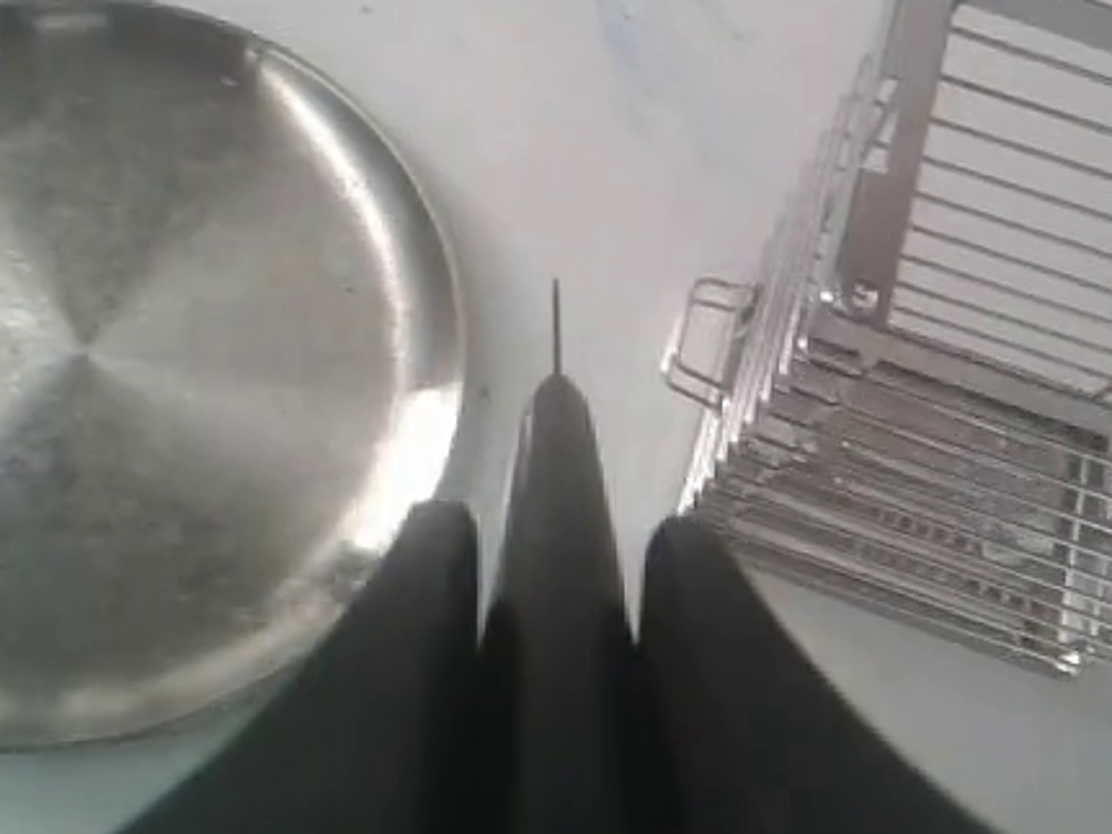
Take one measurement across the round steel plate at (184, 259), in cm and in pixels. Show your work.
Actual size: about 26.8 cm
Edge pixels: (110, 1), (110, 737)
Apparent size = 737 - 1 = 736 px
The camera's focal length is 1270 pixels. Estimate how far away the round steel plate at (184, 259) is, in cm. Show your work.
Distance = focal length * actual size / apparent size = 1270 * 26.8 / 736 = 46.2 cm
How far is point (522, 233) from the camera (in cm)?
49.4
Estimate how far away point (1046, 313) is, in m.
0.50
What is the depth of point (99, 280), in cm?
46.3
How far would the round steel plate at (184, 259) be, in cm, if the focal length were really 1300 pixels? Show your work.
Distance = focal length * actual size / apparent size = 1300 * 26.8 / 736 = 47.3 cm
